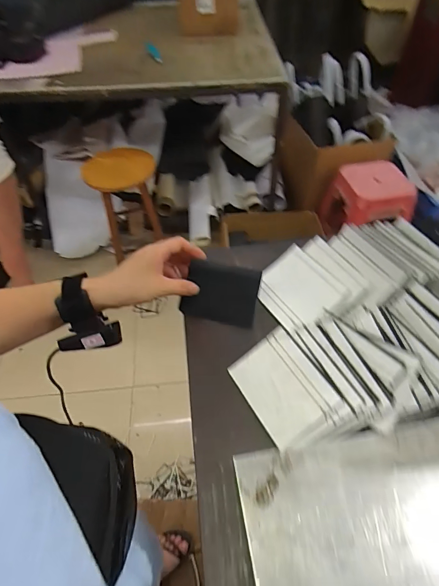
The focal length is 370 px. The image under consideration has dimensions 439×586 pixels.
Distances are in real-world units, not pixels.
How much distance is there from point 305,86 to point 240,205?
759 millimetres

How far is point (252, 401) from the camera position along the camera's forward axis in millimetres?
414

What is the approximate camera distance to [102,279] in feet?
1.377

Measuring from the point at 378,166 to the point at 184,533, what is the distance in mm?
1593

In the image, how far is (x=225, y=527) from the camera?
0.340 meters

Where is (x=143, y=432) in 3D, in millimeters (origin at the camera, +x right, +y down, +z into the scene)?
(-305, 559, 1464)

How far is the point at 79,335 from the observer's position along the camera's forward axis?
432mm

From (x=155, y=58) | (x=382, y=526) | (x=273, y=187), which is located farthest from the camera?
(x=273, y=187)

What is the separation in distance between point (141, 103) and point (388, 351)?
71.81 inches

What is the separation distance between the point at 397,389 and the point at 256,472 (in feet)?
0.526

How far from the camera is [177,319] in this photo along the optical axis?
5.588ft

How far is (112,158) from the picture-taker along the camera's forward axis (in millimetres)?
1395

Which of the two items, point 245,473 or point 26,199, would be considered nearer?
point 245,473

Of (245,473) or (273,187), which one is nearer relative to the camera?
(245,473)

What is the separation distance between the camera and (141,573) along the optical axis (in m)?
0.329

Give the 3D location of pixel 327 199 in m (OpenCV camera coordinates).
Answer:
(0.528, -0.456, 1.792)

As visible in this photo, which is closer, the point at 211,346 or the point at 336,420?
the point at 336,420

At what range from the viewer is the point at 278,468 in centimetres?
34.5

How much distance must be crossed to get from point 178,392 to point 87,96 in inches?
43.89

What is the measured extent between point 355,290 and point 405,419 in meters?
0.164

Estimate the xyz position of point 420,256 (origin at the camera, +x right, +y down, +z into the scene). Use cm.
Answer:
(25.2, -4.6, 45.8)

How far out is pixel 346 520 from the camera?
31.3cm

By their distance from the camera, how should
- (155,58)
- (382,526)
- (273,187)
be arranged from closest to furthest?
(382,526) → (155,58) → (273,187)
